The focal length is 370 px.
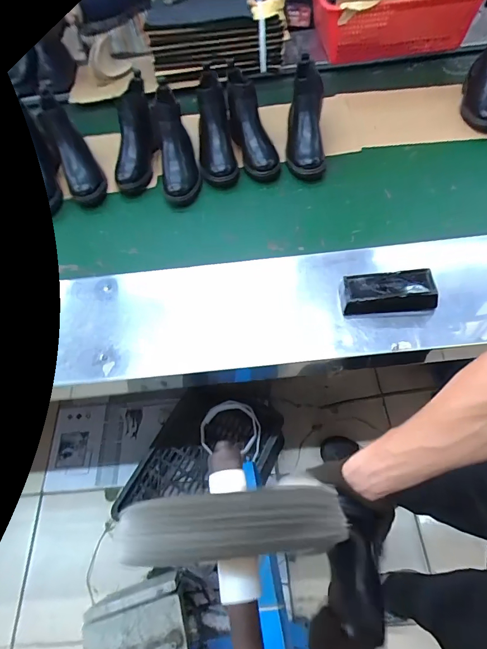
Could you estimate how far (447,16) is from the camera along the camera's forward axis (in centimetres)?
96.1

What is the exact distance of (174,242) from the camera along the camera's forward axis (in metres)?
0.830

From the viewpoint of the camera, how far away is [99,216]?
2.815 ft

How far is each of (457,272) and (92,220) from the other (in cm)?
78.1

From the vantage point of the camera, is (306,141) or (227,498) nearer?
(227,498)

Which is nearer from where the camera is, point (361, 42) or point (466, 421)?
point (466, 421)

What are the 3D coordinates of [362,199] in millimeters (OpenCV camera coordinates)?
(270, -283, 847)

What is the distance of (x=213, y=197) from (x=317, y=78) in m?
0.403

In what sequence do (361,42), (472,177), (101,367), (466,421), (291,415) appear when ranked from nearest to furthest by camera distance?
1. (466,421)
2. (101,367)
3. (472,177)
4. (361,42)
5. (291,415)

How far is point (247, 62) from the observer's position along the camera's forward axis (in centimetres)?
104.6

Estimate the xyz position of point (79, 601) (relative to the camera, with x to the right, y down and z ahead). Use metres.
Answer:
(-0.463, 0.782, 1.050)

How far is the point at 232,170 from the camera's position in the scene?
868 mm

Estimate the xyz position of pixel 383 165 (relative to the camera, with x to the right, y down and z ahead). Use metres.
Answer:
(0.336, -0.383, 0.899)

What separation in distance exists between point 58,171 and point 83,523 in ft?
3.402

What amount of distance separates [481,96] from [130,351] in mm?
976

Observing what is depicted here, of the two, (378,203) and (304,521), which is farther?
(378,203)

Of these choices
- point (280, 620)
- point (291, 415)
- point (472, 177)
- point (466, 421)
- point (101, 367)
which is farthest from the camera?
point (291, 415)

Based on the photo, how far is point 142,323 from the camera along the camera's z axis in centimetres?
68.4

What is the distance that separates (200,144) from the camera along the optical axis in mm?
997

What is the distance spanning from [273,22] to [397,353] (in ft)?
3.075

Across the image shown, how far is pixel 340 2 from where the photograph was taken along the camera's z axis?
89.5 cm

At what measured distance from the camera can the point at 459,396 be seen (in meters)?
0.360

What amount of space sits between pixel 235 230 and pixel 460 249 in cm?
45.7
